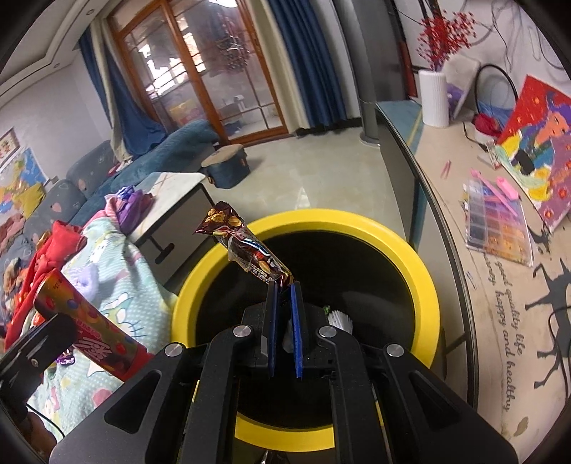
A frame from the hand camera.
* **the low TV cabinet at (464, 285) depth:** 22.4 centimetres
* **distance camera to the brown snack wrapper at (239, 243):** 12.9 centimetres
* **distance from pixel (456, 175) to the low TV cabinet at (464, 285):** 28.0 centimetres
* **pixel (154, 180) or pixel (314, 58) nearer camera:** pixel (154, 180)
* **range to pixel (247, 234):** 13.3 centimetres
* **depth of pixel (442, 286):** 33.4 centimetres
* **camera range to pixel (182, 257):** 86.0 centimetres
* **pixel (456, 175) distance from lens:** 36.3 centimetres
